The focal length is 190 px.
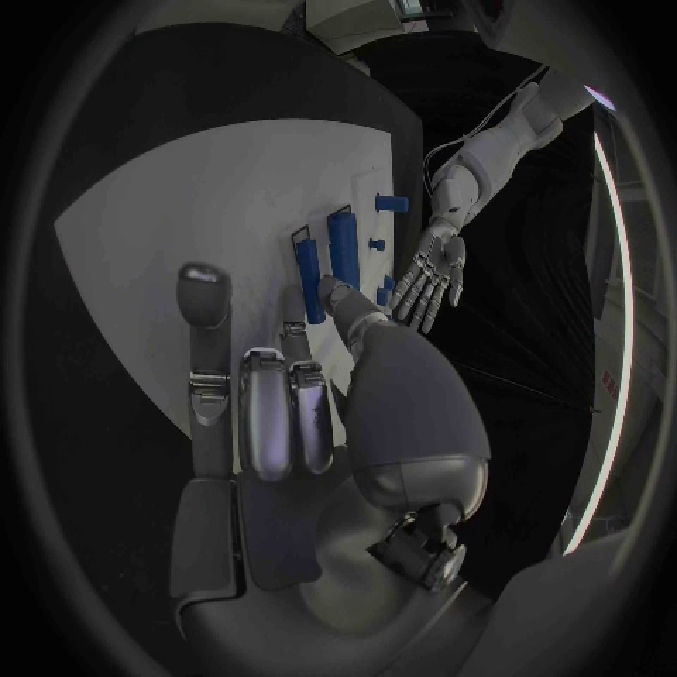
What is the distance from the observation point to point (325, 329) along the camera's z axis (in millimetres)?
205

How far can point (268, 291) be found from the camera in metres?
0.13

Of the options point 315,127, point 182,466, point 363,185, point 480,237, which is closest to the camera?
point 182,466

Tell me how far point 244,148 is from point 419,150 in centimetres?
59.4

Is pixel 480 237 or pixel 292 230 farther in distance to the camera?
pixel 480 237

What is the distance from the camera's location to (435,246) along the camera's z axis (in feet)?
1.05

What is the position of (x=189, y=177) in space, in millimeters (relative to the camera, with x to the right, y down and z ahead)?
(-73, -65, 66)

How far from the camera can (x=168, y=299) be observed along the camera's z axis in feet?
0.24

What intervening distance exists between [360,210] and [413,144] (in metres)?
0.39

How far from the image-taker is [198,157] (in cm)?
6.6

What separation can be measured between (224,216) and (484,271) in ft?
3.17

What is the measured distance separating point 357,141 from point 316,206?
105mm

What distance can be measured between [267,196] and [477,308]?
3.077 feet

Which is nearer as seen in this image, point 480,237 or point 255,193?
point 255,193

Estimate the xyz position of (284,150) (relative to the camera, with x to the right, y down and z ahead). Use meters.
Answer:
(-0.036, -0.108, 0.108)

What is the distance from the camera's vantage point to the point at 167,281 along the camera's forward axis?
7.1 cm

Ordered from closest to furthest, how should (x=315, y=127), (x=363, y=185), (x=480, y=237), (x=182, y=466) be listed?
1. (x=182, y=466)
2. (x=315, y=127)
3. (x=363, y=185)
4. (x=480, y=237)

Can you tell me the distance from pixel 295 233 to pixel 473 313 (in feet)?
3.04

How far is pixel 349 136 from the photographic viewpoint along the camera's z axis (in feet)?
0.53

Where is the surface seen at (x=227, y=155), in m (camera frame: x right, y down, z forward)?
(-0.060, -0.083, 0.079)

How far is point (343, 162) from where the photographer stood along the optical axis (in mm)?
164

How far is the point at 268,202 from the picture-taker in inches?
4.36

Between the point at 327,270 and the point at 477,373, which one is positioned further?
the point at 477,373
